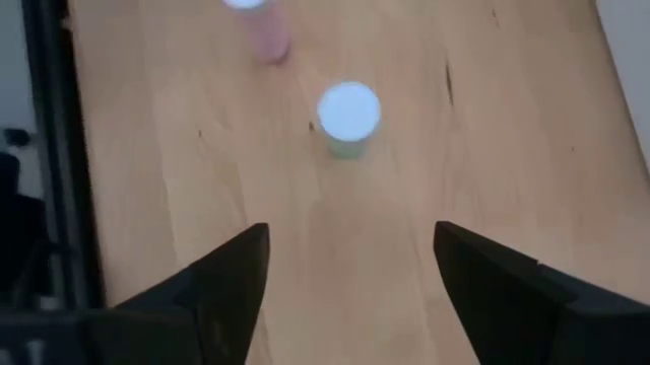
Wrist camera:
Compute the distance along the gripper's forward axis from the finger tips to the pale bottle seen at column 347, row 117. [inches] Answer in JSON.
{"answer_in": 1.7}

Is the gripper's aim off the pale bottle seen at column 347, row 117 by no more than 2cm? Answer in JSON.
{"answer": false}

